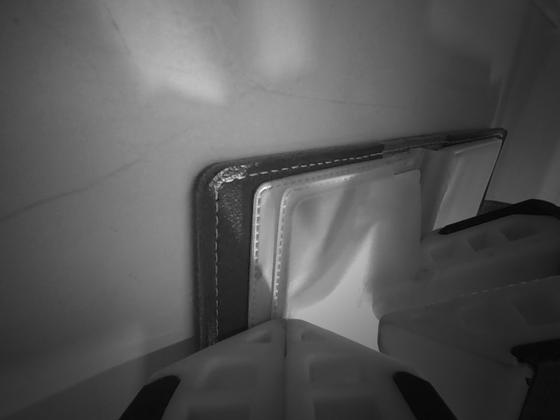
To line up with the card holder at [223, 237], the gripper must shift left.
